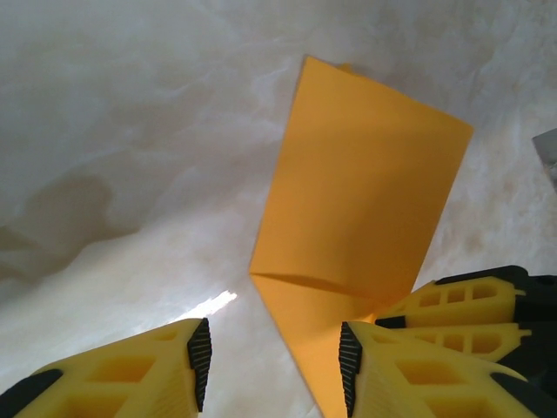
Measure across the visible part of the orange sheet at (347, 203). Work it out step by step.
True size: about 14.6 cm
Opposite edges: (291, 351), (391, 90)
Size in the image = sqrt((391 - 291)^2 + (351 - 90)^2) = 280 px
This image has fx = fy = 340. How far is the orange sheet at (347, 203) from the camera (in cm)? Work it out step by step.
Depth = focal length * true size / size in the image = 340 * 14.6 / 280 = 17.7 cm
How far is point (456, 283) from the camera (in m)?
0.16
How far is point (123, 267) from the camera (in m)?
0.12
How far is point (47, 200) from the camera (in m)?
0.11
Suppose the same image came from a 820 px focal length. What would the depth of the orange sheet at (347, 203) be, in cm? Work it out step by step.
Depth = focal length * true size / size in the image = 820 * 14.6 / 280 = 42.8 cm
